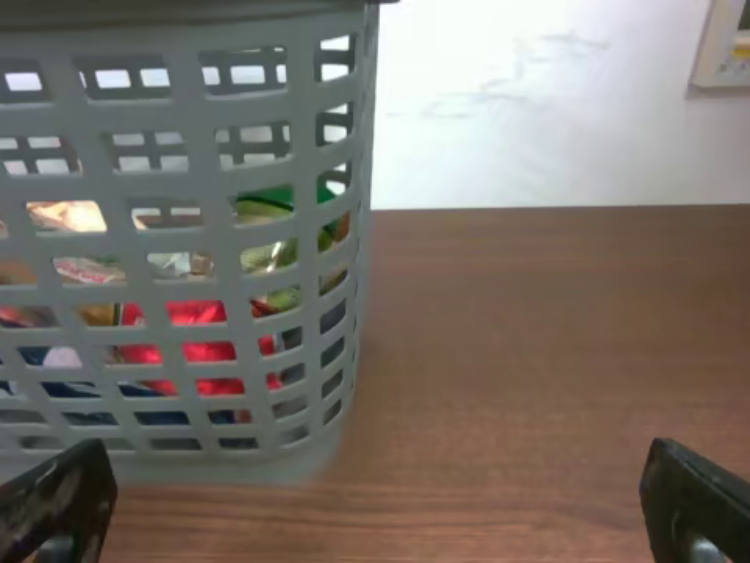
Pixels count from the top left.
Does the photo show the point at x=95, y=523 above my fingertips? no
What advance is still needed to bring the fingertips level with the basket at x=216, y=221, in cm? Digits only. 10.2
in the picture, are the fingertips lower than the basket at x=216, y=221 yes
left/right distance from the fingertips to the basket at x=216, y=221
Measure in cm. 6.0 left
